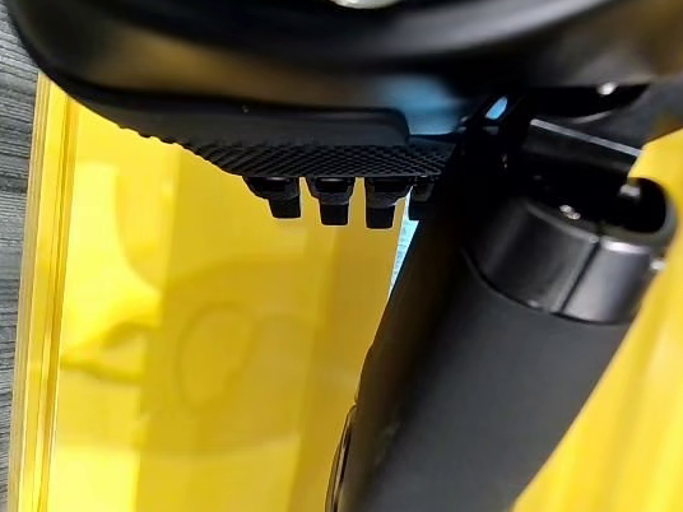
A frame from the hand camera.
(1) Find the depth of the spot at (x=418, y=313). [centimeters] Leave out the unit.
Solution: 6.6
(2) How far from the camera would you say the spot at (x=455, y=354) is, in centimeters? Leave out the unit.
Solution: 6.2
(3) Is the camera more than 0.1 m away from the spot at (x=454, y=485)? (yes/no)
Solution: No
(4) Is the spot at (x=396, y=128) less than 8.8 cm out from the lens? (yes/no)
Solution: Yes
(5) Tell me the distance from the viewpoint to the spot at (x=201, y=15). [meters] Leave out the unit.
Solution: 0.045
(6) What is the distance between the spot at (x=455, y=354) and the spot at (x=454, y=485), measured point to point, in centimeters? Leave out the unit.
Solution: 3.1
